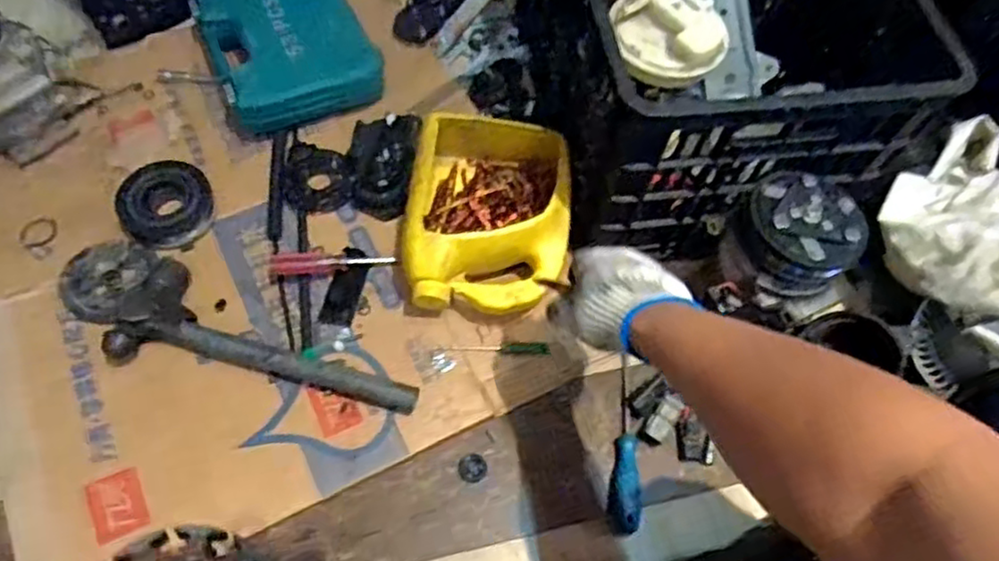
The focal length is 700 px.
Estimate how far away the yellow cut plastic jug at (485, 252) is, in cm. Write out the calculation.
Opposite edges: (486, 117), (486, 314)
True span across the view ≈ 22.0 cm
Apparent span = 314 - 117 = 197 px
Distance from the camera = focal length * true span / apparent span = 700 * 22.0 / 197 = 78.2 cm
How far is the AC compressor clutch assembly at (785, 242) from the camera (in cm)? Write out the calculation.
Opposite edges: (721, 238), (868, 238)
True span across the view ≈ 14.2 cm
Apparent span = 868 - 721 = 147 px
Distance from the camera = focal length * true span / apparent span = 700 * 14.2 / 147 = 67.6 cm
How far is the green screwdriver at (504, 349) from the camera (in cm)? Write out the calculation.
Opposite edges: (446, 348), (549, 348)
True span across the view ≈ 11.4 cm
Apparent span = 549 - 446 = 103 px
Distance from the camera = focal length * true span / apparent span = 700 * 11.4 / 103 = 77.5 cm
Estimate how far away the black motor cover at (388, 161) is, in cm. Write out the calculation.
Opposite edges: (397, 114), (376, 219)
True span across the view ≈ 12.6 cm
Apparent span = sqrt((397 - 376)^2 + (219 - 114)^2) = 107 px
Distance from the camera = focal length * true span / apparent span = 700 * 12.6 / 107 = 82.4 cm
